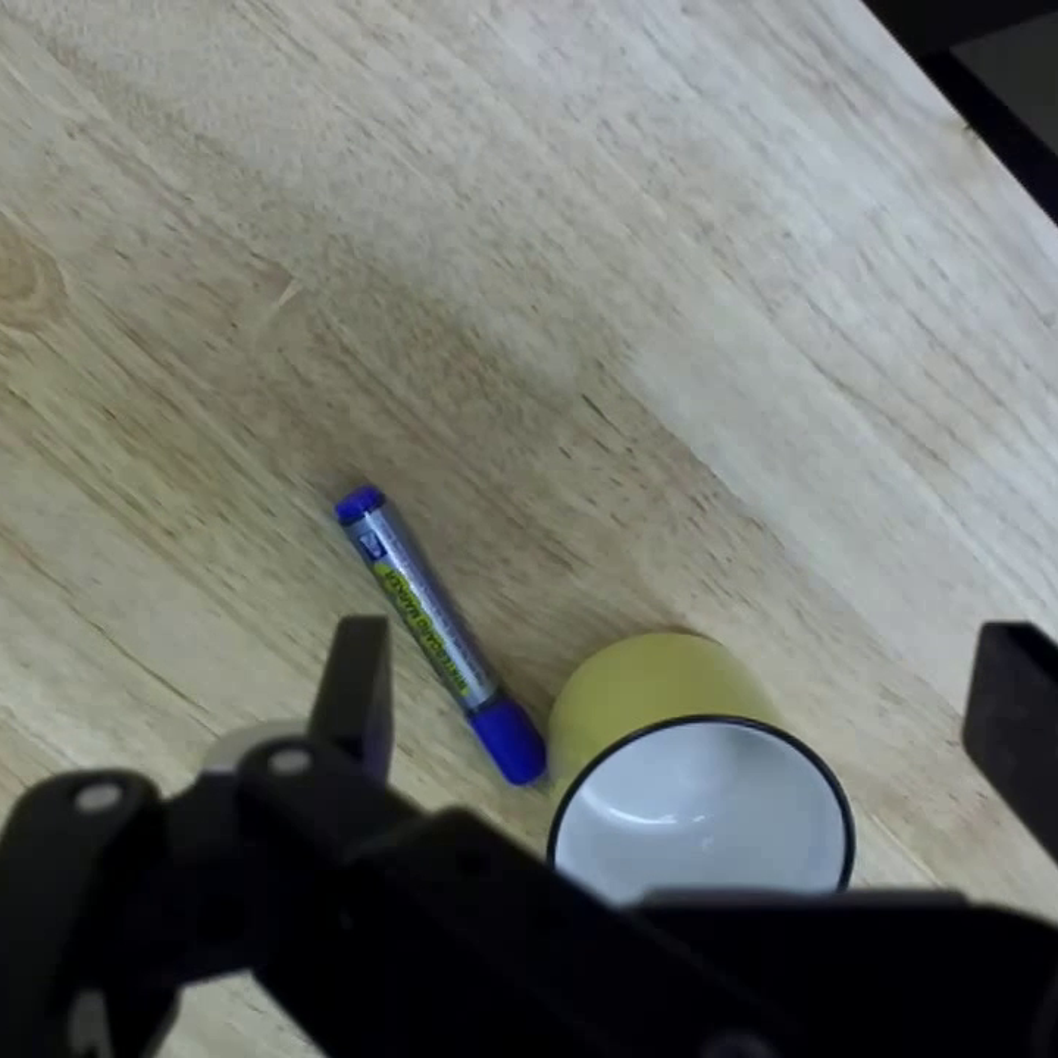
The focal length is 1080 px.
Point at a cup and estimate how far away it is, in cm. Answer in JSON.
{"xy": [704, 805], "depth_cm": 37.1}
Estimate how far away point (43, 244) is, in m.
0.364
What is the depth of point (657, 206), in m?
0.362
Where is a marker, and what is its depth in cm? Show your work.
Position in the image: (365, 512)
Edges: (352, 492), (534, 778)
Apparent size = √((534 − 352)² + (778 − 492)²) = 339 px
True size ≈ 12.8 cm
Distance = focal length × true size / apparent size = 1080 × 12.8 / 339 = 40.8 cm
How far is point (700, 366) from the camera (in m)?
0.377
